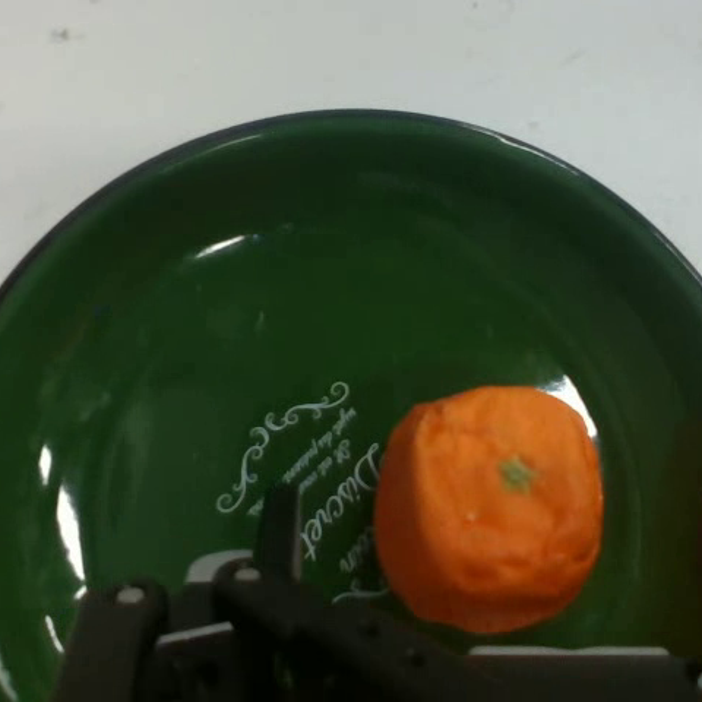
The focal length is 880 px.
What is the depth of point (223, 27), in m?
0.319
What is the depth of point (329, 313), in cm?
27.5
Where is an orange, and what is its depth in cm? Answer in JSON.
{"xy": [493, 505], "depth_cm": 21.7}
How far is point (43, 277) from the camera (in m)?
0.249
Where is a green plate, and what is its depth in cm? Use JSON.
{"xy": [173, 337], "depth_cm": 26.9}
